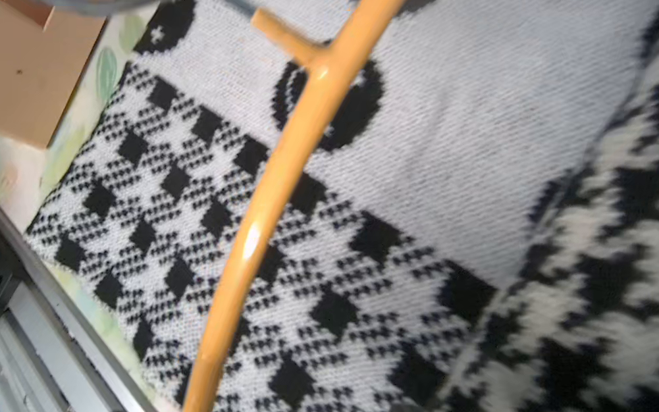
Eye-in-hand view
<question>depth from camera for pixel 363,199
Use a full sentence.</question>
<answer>Pixel 363,199 appears at a camera distance of 21.7 cm.</answer>
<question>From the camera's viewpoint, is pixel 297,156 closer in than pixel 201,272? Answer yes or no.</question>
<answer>Yes.</answer>
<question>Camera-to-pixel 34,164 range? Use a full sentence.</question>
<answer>The depth of pixel 34,164 is 33.7 cm.</answer>
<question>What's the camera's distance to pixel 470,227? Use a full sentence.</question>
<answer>Along the camera's viewing axis, pixel 470,227 is 20.1 cm out.</answer>
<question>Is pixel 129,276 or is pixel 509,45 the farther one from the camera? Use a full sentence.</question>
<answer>Looking at pixel 129,276 and pixel 509,45, the one further back is pixel 129,276.</answer>
